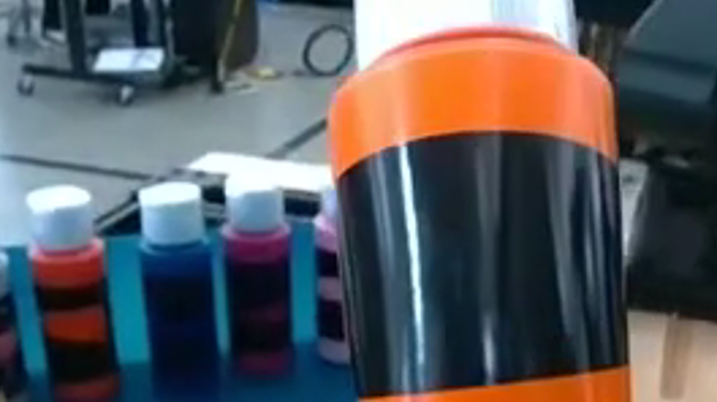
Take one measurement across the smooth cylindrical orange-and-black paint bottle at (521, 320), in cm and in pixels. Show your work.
True span ≈ 2.8 cm
Edges: (351, 329), (622, 315)
Span in pixels = √((622 − 351)² + (329 − 315)²) = 271 px
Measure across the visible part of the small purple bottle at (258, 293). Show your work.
True span ≈ 9.9 cm
Edges: (254, 176), (261, 372)
Span in pixels = √((261 − 254)² + (372 − 176)²) = 196 px
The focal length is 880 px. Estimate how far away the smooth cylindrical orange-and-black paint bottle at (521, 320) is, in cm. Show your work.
Depth = focal length × true span / span in pixels = 880 × 2.8 / 271 = 9.1 cm
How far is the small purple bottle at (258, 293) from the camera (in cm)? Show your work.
Depth = focal length × true span / span in pixels = 880 × 9.9 / 196 = 44.4 cm
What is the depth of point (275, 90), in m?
4.21
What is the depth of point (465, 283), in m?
0.09
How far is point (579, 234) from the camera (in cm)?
8.9
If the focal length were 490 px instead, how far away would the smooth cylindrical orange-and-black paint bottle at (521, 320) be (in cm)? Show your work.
Depth = focal length × true span / span in pixels = 490 × 2.8 / 271 = 5.1 cm
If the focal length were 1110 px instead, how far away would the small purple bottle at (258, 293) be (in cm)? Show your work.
Depth = focal length × true span / span in pixels = 1110 × 9.9 / 196 = 56.1 cm
